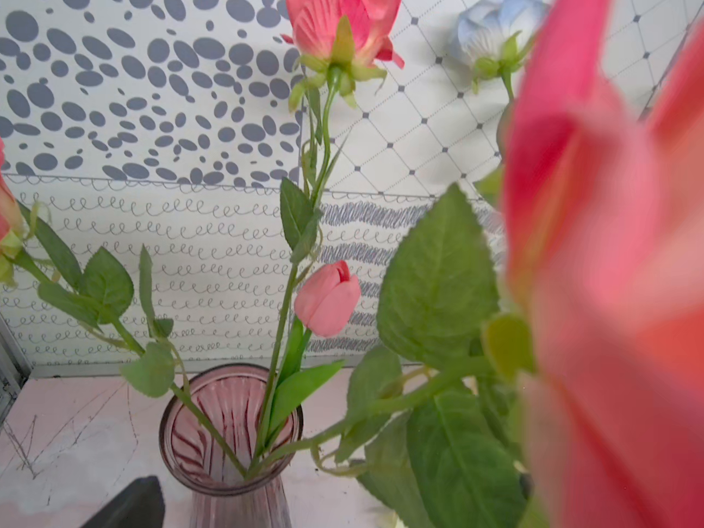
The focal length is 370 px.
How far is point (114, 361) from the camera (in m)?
0.56
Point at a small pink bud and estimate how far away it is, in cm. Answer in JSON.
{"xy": [328, 299], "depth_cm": 22.5}
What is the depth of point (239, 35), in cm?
34.0
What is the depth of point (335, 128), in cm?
40.4
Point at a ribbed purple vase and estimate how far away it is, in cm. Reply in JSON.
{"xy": [238, 514], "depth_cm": 27.4}
